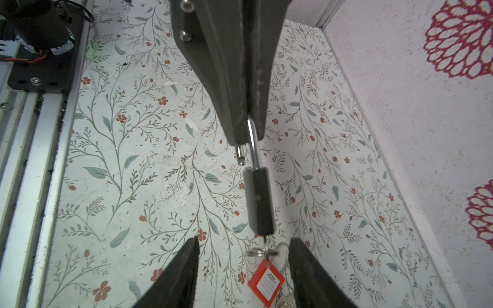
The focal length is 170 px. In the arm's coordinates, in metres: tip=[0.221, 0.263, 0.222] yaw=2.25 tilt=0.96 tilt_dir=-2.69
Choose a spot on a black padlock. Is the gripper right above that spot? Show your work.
Black padlock: pixel (260, 203)
Spot straight below the gripper: (201, 243)
Error right in the image ≈ -0.002 m
Error up in the image ≈ 0.017 m
Image right, in the arm's axes = (cos(yaw), sin(yaw)) = (cos(2.25), sin(2.25)) = (-0.628, 0.778)
Image up, in the arm's axes = (-sin(yaw), cos(yaw)) = (-0.778, -0.628)
Move = error right × image right + error up × image up = -0.002 × (-0.628, 0.778) + 0.017 × (-0.778, -0.628) = (-0.012, -0.012) m
Target = tip + move = (0.221, 0.263) + (-0.012, -0.012) = (0.209, 0.251) m
Distance to move = √((-0.012)² + (-0.012)²) = 0.017 m
Lined up (within 0.02 m)? 0.017 < 0.02, so yes
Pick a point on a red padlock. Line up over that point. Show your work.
Red padlock: pixel (265, 283)
Spot straight below the gripper: (201, 243)
Error right in the image ≈ 0.099 m
Error up in the image ≈ -0.052 m
Image right, in the arm's axes = (cos(yaw), sin(yaw)) = (cos(2.25), sin(2.25)) = (-0.628, 0.778)
Image up, in the arm's axes = (-sin(yaw), cos(yaw)) = (-0.778, -0.628)
Move = error right × image right + error up × image up = 0.099 × (-0.628, 0.778) + (-0.052) × (-0.778, -0.628) = (-0.022, 0.110) m
Target = tip + move = (0.221, 0.263) + (-0.022, 0.110) = (0.199, 0.373) m
Distance to move = √((-0.022)² + 0.110²) = 0.112 m
Lined up before the move (within 0.02 m)? 0.112 ≥ 0.02, so no
